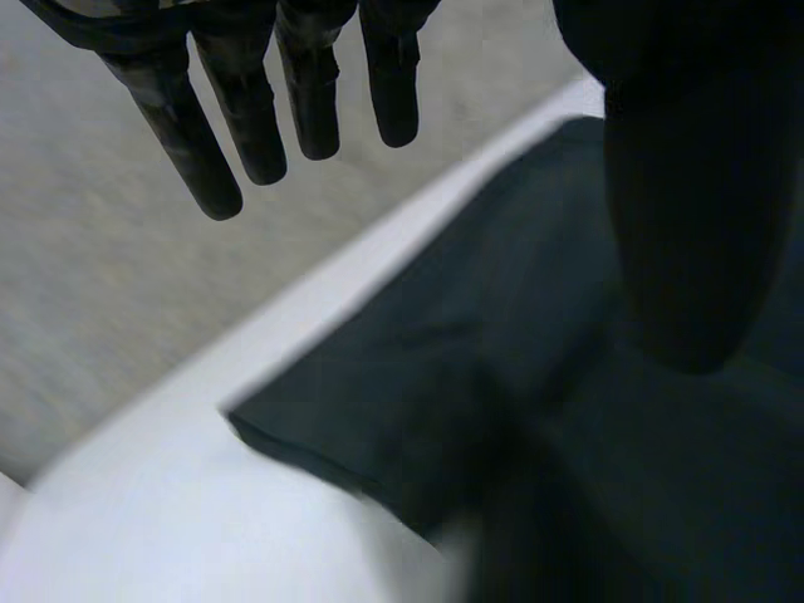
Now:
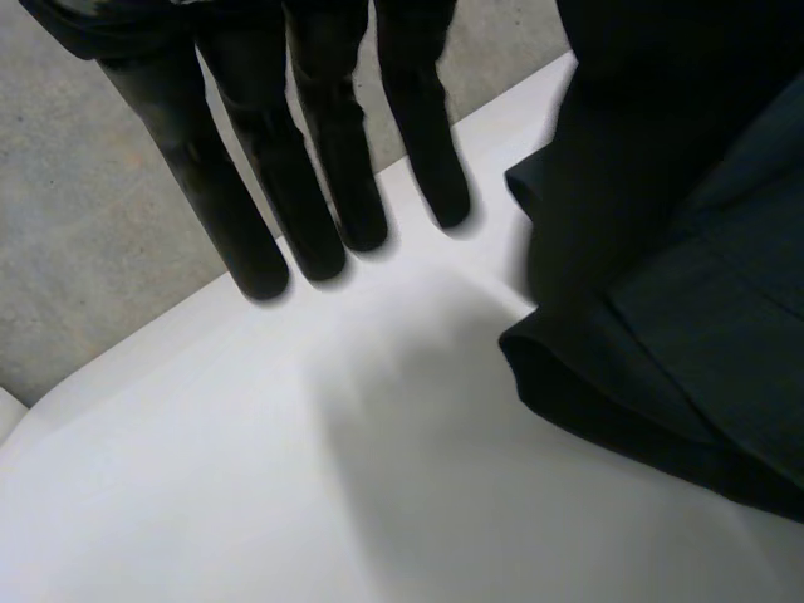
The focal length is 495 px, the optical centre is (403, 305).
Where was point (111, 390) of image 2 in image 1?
[108, 470]
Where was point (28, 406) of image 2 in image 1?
[23, 485]
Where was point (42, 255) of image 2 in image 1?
[39, 359]
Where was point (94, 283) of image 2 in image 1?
[84, 378]
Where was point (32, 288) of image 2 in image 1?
[29, 387]
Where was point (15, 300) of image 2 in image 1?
[14, 399]
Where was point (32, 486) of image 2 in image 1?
[53, 557]
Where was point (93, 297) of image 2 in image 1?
[83, 390]
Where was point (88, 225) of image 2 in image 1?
[80, 332]
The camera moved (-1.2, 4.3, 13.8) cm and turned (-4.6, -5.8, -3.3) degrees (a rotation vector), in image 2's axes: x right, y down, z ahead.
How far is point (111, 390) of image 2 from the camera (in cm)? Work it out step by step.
Same point in image 1: (108, 470)
Lens distortion: small
Corrected for the turn = (108, 470) rotated by (4.6, 5.8, 3.3) degrees = (170, 405)
Disparity in x = 170 - 111 = 59 px
Pixels from centre = 170 - 403 = -233 px
Depth = (focal length · move right - pixels from centre · move ahead) / disparity = (495 · (-1.2) - (-233) · 13.8) / 59 = (-594 - (-3215.4)) / 59 = 2621.4 / 59 = 44.4 cm
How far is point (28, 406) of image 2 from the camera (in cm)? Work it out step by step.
Same point in image 1: (23, 485)
Lens distortion: small
Corrected for the turn = (23, 485) rotated by (4.6, 5.8, 3.3) degrees = (97, 412)
Disparity in x = 97 - 28 = 69 px
Pixels from centre = 97 - 403 = -306 px
Depth = (focal length · move right - pixels from centre · move ahead) / disparity = (495 · (-1.2) - (-306) · 13.8) / 69 = (-594 - (-4222.8)) / 69 = 3628.8 / 69 = 52.6 cm
